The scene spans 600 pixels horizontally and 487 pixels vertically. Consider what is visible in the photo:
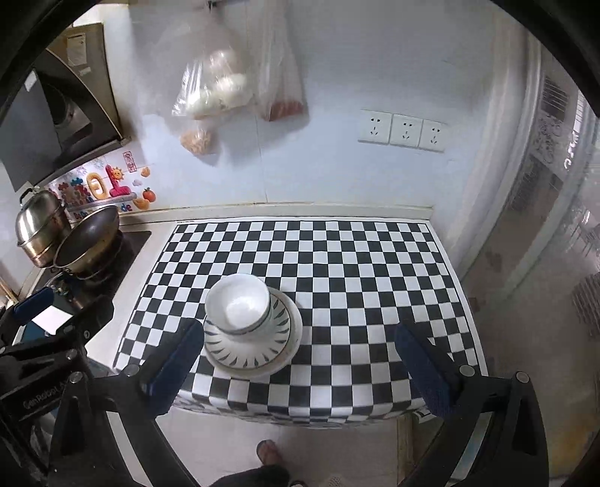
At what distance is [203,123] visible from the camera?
46.1cm

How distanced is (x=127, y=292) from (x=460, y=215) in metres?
0.962

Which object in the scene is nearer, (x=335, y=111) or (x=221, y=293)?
(x=221, y=293)

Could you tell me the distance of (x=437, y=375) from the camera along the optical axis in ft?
0.225

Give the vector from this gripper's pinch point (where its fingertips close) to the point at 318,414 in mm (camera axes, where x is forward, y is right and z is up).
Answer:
(192, 33, -233)

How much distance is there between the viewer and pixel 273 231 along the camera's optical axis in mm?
636

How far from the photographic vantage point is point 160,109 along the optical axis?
1.444 ft

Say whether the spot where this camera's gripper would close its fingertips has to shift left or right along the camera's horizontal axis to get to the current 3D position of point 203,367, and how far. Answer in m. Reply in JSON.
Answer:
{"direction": "left", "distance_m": 0.181}

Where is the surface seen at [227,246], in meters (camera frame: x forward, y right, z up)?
(0.605, -0.193, 0.020)

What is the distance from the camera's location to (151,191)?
2.106 feet

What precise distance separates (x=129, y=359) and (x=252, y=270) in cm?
37.1

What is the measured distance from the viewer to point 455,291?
46.6cm

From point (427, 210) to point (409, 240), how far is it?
133 mm

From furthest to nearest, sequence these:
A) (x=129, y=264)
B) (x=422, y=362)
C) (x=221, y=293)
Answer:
(x=129, y=264) > (x=221, y=293) > (x=422, y=362)

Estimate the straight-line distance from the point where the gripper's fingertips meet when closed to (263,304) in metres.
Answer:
0.222

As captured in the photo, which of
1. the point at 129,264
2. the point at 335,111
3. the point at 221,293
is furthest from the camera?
the point at 129,264

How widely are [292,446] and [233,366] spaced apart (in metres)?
0.791

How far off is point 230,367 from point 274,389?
84 mm

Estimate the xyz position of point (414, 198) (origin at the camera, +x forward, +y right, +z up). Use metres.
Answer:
(0.604, 0.339, 0.163)

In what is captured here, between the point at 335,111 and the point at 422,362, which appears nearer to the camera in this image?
the point at 422,362

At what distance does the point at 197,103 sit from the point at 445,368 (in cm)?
49.1

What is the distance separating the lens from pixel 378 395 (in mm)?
333

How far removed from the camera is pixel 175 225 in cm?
68.7

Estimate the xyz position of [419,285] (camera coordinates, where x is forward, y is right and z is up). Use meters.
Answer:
(0.488, 0.283, -0.074)

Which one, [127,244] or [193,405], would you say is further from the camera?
[127,244]

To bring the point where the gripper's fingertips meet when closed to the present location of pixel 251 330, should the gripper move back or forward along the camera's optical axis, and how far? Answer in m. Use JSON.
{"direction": "forward", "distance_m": 0.200}

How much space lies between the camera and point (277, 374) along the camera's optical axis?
1.221ft
